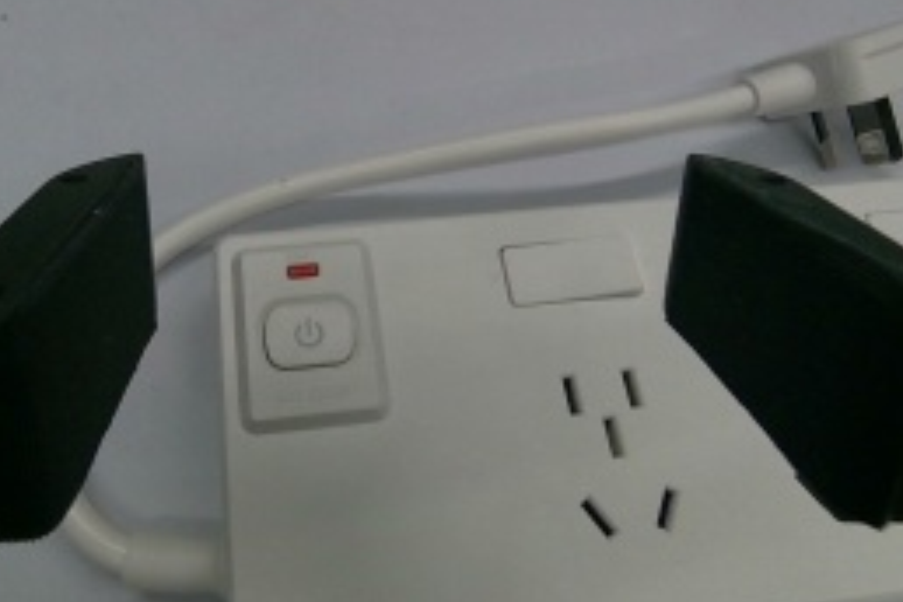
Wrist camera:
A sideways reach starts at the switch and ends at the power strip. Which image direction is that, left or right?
Right.
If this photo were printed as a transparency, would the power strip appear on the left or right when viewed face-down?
Left.
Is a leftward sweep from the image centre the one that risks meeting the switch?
Yes.
